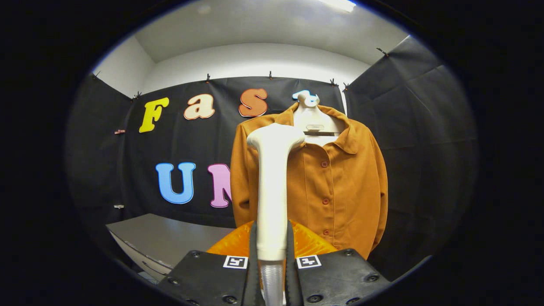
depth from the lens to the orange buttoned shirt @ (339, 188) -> That's 31.0 centimeters.
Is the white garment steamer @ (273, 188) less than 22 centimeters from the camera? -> yes
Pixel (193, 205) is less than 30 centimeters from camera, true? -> no
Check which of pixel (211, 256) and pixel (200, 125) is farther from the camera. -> Pixel (200, 125).
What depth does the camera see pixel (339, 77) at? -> Estimated at 116.9 centimeters.
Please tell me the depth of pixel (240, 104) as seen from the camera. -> Somewhere near 93.3 centimeters.
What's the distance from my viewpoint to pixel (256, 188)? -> Somewhere near 31.2 centimeters.
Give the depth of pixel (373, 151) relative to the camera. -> I'd estimate 35.0 centimeters.
